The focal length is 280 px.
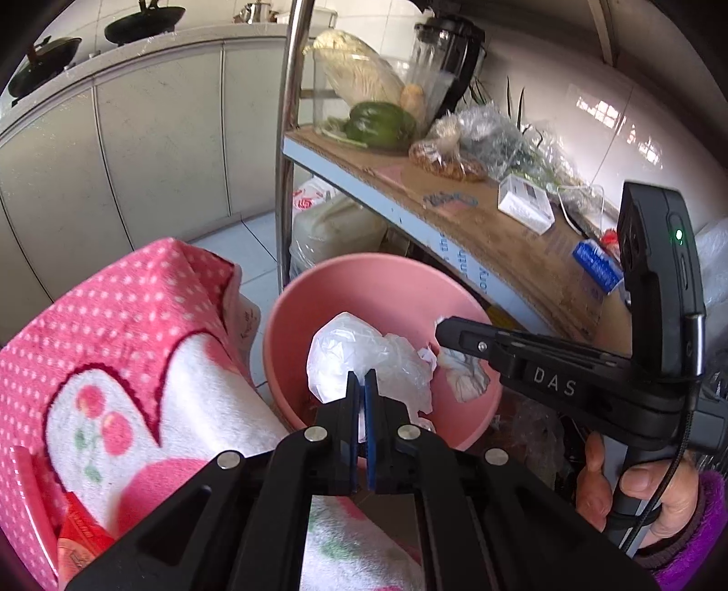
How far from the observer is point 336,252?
503mm

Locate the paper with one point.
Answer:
(463,373)

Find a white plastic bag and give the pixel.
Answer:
(355, 355)

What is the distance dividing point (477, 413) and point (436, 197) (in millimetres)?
235

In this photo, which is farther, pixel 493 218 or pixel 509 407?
pixel 509 407

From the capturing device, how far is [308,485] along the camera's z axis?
62 mm

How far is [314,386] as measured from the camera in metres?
0.137

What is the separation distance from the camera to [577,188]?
36.3cm

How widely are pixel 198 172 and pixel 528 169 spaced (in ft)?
3.020

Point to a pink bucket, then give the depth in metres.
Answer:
(386, 291), 0.339 metres

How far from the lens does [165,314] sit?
0.170m

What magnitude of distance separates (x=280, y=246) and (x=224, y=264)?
1.116 ft

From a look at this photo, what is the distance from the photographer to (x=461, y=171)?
333 millimetres

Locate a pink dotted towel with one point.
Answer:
(136, 355)

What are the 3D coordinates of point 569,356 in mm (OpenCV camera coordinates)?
(84, 19, 90)

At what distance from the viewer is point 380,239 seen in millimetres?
574

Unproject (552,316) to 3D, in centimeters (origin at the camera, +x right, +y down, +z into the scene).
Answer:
(17.7, 0.7, 21.7)

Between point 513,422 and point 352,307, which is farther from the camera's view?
point 513,422

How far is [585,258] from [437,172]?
0.741ft

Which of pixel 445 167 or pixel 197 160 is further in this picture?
pixel 197 160

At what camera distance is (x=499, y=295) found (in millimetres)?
264
